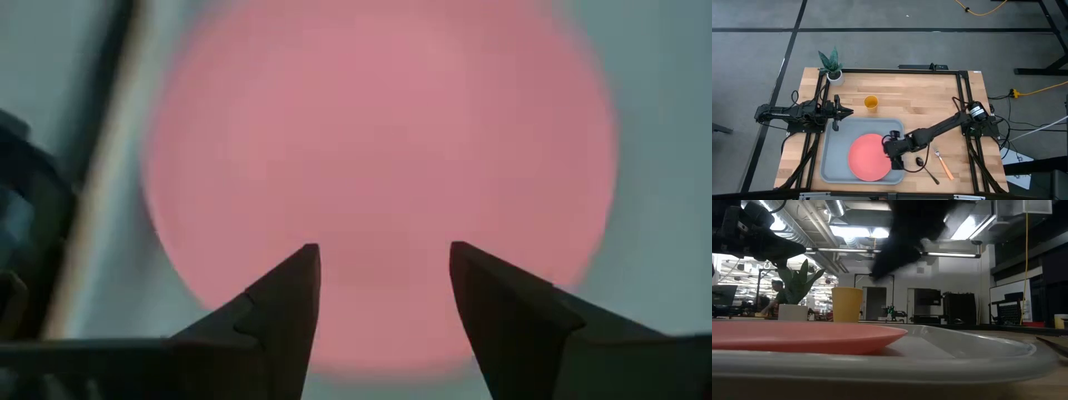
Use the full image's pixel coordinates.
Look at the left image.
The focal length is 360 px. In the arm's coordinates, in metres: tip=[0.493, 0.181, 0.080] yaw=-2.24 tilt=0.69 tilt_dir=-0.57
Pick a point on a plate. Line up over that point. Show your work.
Plate: at (379, 145)
Going straight down, the gripper lands at: (389, 288)
Offset right in the image ≈ -0.003 m
Offset up in the image ≈ 0.080 m
Image right, in the arm's axes = (cos(yaw), sin(yaw)) = (cos(-2.24), sin(-2.24)) = (-0.620, -0.784)
Image up, in the arm's axes = (-sin(yaw), cos(yaw)) = (0.784, -0.620)
Move = offset right × image right + offset up × image up = -0.003 × (-0.620, -0.784) + 0.080 × (0.784, -0.620) = (0.065, -0.047) m
Target = tip + move = (0.493, 0.181) + (0.065, -0.047) = (0.558, 0.134) m
Length of the move = √(0.065² + (-0.047)²) = 0.080 m
Lined up before moving (within 0.02 m)? 0.080 ≥ 0.02, so no
